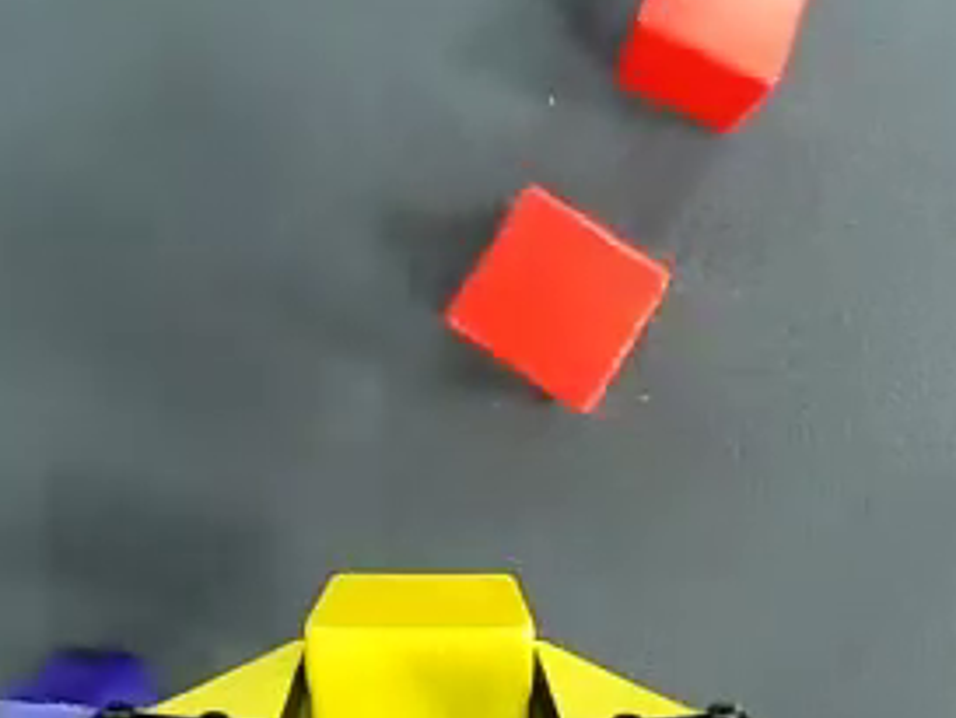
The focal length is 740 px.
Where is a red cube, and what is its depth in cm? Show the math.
Position in the image: (558, 302)
Edges: (485, 255), (631, 344)
Size in pixels = √((631 − 485)² + (344 − 255)²) = 171 px
Physical size ≈ 3.0 cm
Depth = focal length × physical size / size in pixels = 740 × 3.0 / 171 = 13.0 cm
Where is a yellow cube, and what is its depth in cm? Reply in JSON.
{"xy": [418, 656], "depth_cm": 9.5}
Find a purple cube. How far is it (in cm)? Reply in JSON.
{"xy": [43, 709], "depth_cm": 13.9}
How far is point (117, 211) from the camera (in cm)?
16.4
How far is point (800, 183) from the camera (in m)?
0.150
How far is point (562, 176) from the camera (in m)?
0.155
